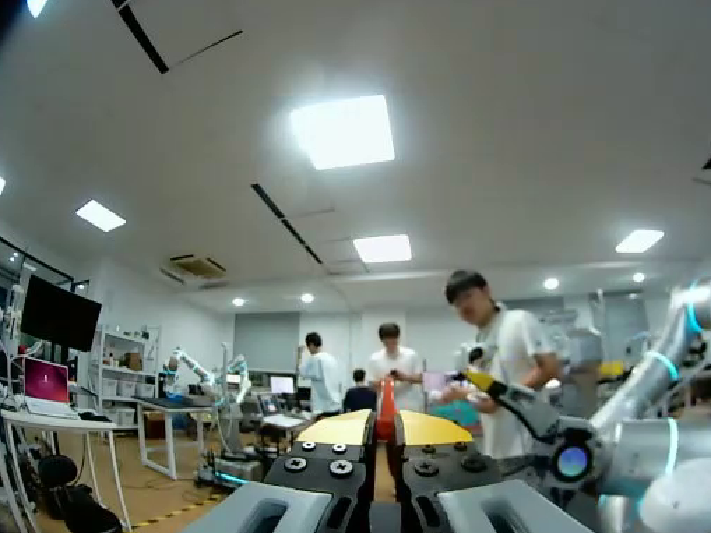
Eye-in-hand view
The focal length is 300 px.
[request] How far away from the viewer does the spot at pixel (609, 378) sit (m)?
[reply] about 3.165 m
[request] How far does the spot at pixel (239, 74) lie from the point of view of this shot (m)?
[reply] about 1.349 m
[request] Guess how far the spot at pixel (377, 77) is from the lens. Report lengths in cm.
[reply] about 143.3 cm
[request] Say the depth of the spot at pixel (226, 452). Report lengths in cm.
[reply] about 219.2 cm
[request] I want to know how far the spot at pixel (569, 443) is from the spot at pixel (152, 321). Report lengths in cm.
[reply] about 549.5 cm
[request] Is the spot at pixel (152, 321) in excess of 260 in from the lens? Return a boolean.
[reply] false
